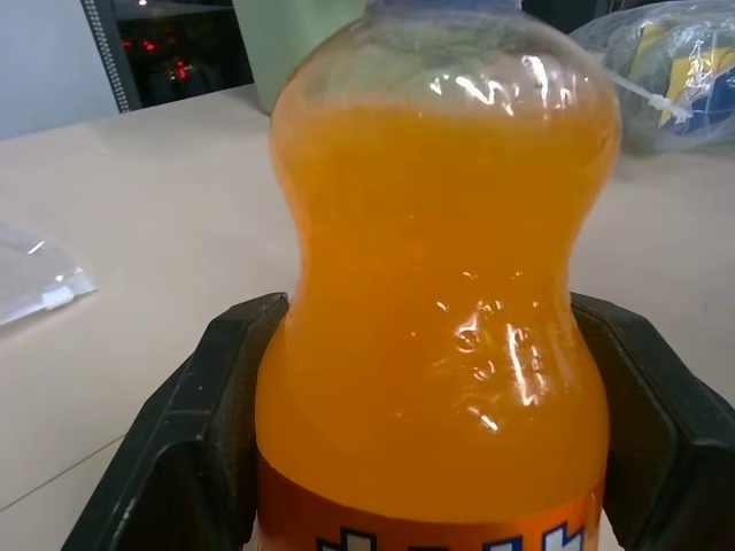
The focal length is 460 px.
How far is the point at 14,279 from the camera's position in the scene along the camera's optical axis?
0.210 m

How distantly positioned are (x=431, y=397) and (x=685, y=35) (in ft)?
1.219

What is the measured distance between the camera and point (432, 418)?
60 mm

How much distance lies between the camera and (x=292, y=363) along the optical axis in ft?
0.214

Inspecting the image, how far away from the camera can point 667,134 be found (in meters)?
0.305

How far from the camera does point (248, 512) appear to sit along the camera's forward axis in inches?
2.55

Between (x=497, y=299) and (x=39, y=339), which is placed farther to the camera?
(x=39, y=339)

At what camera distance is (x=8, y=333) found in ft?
0.626

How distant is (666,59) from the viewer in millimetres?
305

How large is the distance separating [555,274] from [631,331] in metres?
0.016

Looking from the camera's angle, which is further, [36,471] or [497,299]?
[36,471]

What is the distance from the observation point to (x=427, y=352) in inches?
2.48

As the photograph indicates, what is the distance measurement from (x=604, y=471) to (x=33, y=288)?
23.5 cm

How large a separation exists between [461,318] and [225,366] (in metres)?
0.034

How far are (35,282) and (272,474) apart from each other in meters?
0.205

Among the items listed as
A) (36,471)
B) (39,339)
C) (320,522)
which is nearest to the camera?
(320,522)

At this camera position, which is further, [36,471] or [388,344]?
[36,471]

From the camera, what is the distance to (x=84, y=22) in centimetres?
50.4

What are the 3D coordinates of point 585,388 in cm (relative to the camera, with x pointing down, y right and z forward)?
(1.6, 3.2, 6.5)

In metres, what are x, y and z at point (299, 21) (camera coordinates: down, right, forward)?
(-0.197, -0.052, 0.344)

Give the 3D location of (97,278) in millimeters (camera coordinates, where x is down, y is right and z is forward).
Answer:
(1, -132, 219)

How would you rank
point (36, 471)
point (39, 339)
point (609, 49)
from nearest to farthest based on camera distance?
point (36, 471) < point (39, 339) < point (609, 49)

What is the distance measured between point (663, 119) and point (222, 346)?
1.099 ft
